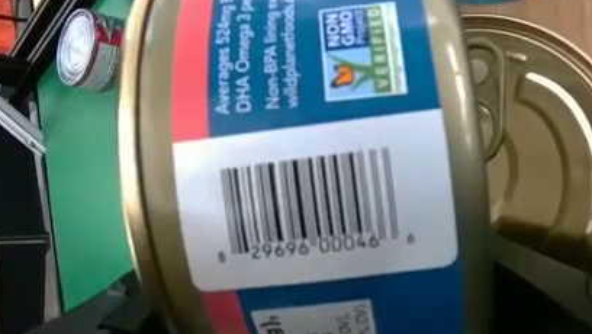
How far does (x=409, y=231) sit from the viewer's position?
6.3 cm

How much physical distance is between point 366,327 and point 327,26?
0.143 ft

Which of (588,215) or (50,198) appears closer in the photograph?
(588,215)

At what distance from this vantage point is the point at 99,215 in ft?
1.639

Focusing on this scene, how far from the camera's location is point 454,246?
0.210 feet

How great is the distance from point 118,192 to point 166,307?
44.3cm

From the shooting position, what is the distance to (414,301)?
0.220 ft

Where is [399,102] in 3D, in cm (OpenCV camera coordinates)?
(1.4, -0.8, 6.3)

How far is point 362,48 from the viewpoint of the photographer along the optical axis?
65 millimetres

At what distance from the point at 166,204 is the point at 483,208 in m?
0.043

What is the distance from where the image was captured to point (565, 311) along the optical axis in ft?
0.222

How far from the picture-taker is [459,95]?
6.3cm

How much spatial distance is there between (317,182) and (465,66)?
0.025 meters

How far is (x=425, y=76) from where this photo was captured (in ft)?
0.207

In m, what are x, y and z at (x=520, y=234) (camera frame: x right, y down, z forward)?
(0.054, 0.016, 0.115)

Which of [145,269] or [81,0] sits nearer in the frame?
[145,269]

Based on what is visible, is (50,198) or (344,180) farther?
(50,198)
